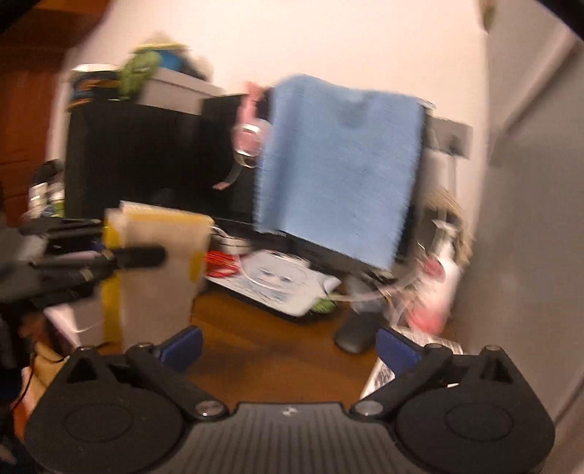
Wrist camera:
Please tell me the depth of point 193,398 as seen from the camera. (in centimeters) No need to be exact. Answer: ~6 cm
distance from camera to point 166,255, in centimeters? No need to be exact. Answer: ~20 cm
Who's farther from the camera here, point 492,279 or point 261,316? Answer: Point 261,316
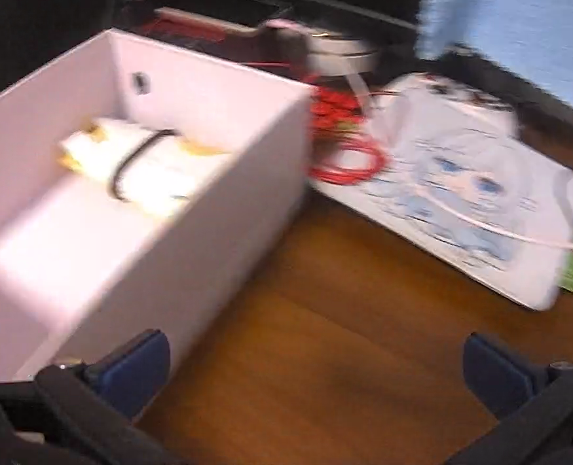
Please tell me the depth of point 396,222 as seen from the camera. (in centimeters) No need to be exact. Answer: ~36 cm
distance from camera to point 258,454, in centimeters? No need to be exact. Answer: ~27 cm
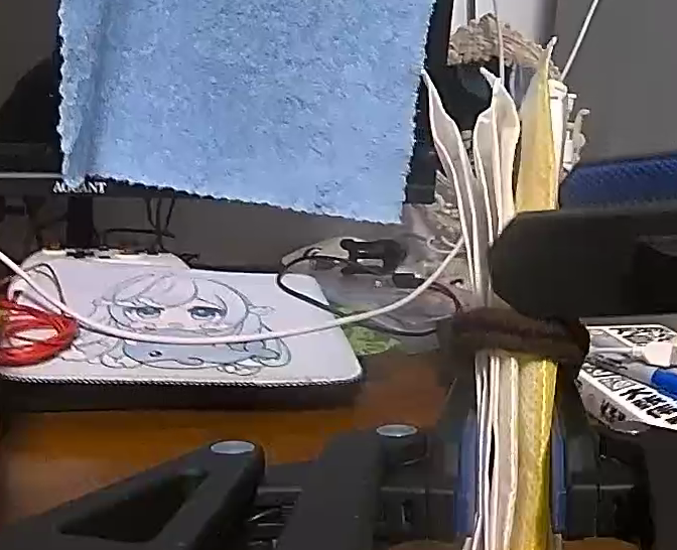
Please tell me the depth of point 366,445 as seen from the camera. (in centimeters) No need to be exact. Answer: ~10 cm
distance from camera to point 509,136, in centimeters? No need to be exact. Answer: ~15 cm
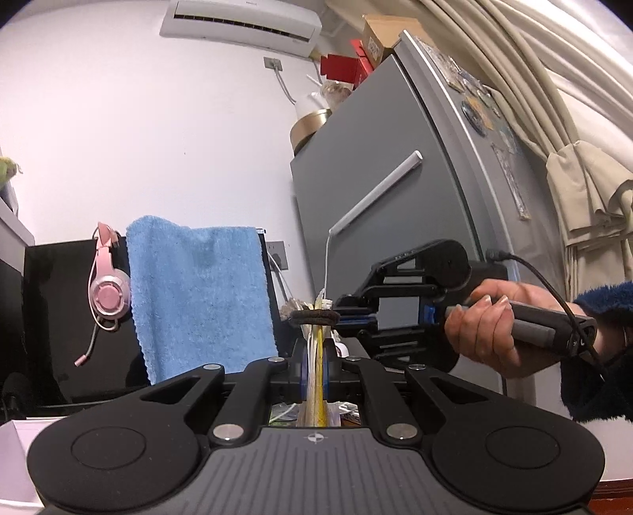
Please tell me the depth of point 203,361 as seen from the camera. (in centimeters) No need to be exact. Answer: ~57 cm
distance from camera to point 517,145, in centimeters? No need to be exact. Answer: ~55 cm
